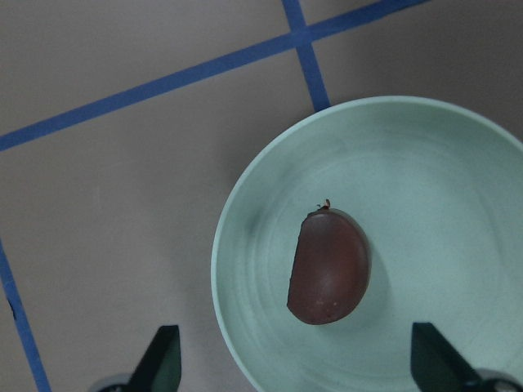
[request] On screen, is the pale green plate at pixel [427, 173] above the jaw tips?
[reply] yes
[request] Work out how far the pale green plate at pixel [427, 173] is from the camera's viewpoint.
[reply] 22.1 cm
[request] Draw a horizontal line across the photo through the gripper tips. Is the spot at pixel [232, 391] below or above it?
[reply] below
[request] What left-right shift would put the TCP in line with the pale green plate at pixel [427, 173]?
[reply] right: 8.4 cm
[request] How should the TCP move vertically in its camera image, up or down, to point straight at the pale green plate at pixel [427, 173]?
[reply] up
